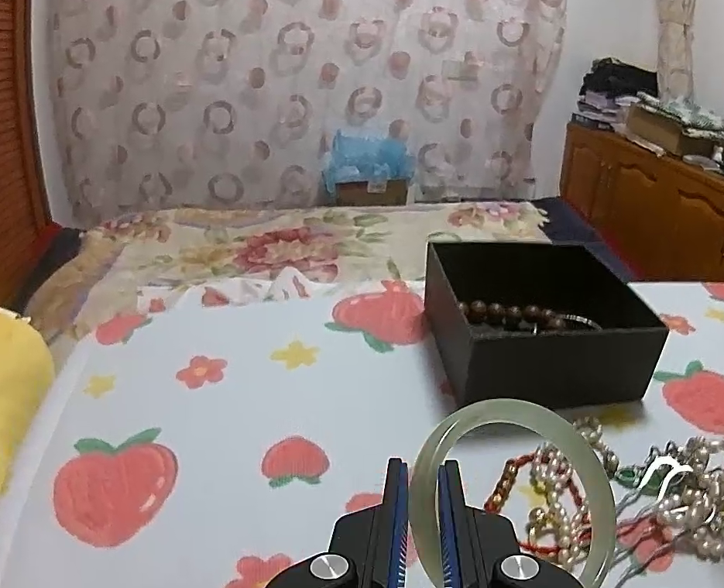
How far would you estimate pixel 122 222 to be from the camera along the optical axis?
1288 millimetres

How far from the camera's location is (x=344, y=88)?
1969 mm

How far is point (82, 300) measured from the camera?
34.28 inches

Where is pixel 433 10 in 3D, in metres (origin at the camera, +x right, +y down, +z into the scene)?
(0.267, -1.263, 1.822)

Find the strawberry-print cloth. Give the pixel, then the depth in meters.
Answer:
[176, 417], 0.268 meters

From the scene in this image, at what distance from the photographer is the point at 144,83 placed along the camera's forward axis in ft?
5.860

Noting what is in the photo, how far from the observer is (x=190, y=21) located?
1.701 metres

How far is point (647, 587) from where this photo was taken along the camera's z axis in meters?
0.154

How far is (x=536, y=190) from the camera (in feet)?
7.469

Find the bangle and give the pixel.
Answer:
[512, 494]

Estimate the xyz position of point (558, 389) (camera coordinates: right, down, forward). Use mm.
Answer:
(113, 54, 255)

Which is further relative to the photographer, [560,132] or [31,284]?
[560,132]

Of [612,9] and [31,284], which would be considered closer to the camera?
[31,284]

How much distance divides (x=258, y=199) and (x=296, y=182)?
7.40 inches

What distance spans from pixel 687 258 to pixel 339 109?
5.063 feet

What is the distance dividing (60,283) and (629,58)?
2530mm

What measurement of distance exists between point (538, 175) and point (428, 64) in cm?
79.1

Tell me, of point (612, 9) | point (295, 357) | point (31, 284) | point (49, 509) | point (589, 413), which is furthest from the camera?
point (612, 9)

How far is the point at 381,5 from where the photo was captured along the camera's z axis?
1.800 metres
